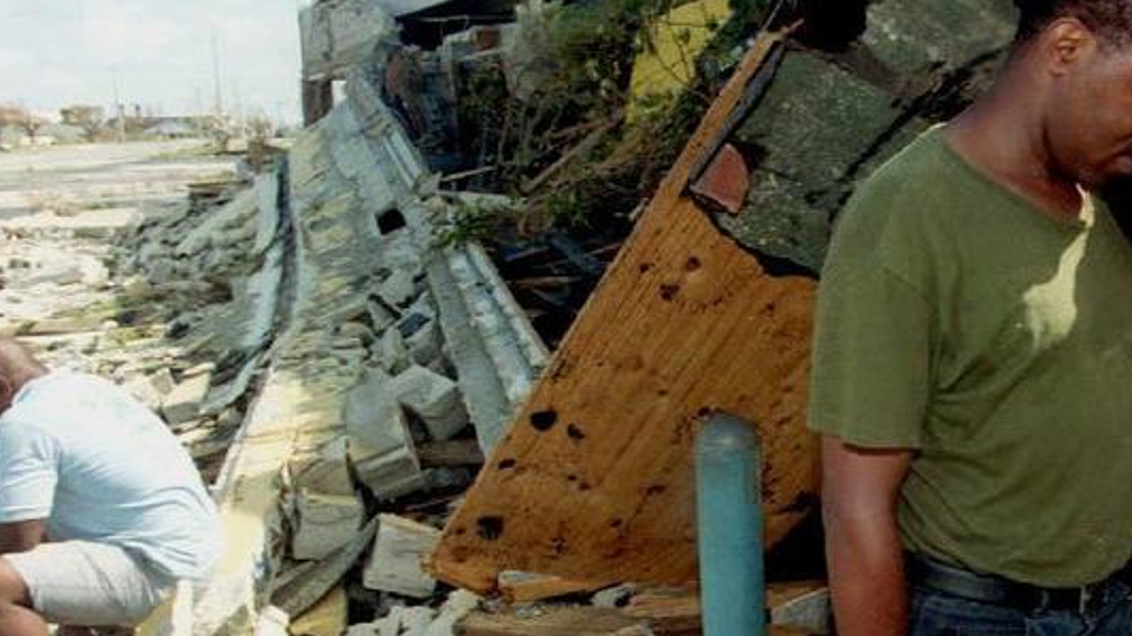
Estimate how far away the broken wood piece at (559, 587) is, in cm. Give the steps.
Endpoints: (497, 585), (608, 585)
Physical size ~ 34.0 cm
Size in pixels = 608 - 497 = 111 px
Focal length ~ 1220 px
Distance = focal length * physical size / size in pixels = 1220 * 34.0 / 111 = 373.7 cm
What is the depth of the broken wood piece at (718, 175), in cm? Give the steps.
Endpoints: (735, 146), (697, 197)
Physical size ~ 16.1 cm
Size in pixels = sqrt((735 - 697)**2 + (197 - 146)**2) = 64 px
Distance = focal length * physical size / size in pixels = 1220 * 16.1 / 64 = 306.9 cm
